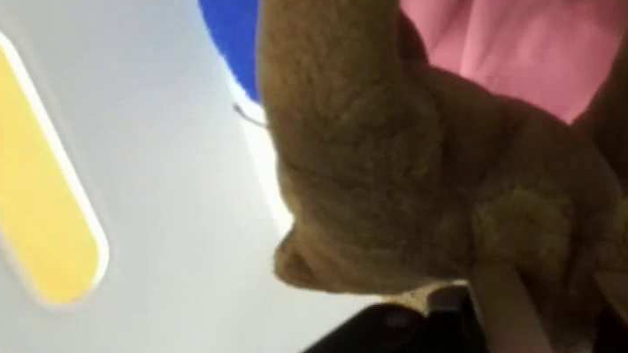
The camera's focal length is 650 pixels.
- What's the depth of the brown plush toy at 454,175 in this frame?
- 12.2 centimetres
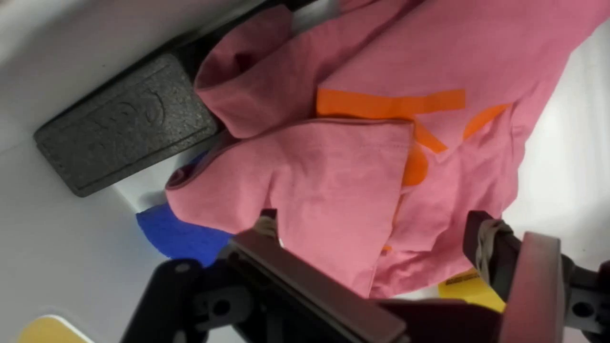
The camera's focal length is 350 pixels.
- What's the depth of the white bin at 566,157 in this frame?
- 22.6 centimetres
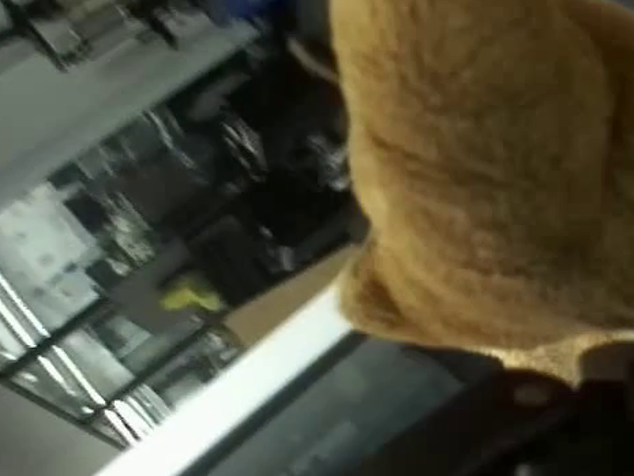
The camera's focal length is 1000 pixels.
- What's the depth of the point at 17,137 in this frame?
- 563.3 centimetres
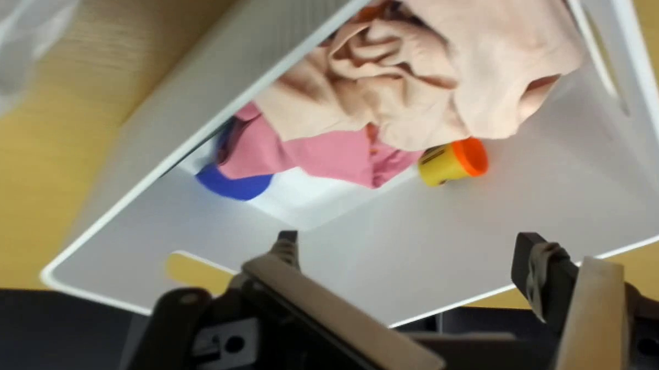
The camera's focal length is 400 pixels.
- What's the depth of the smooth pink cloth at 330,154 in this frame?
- 38.9 centimetres
